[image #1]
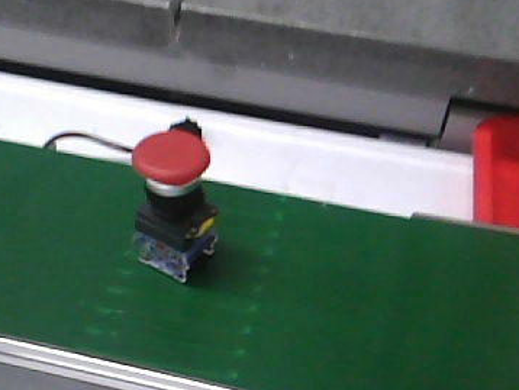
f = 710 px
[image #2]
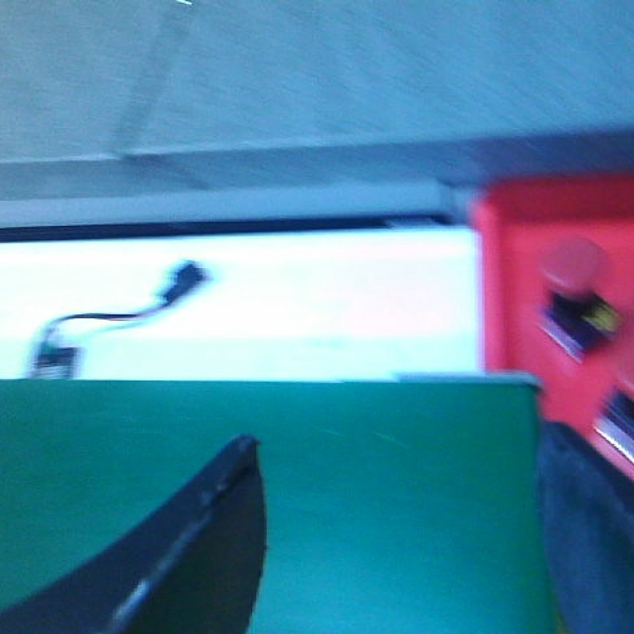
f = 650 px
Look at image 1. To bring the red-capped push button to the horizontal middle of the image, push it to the right.
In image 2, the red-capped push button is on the right.
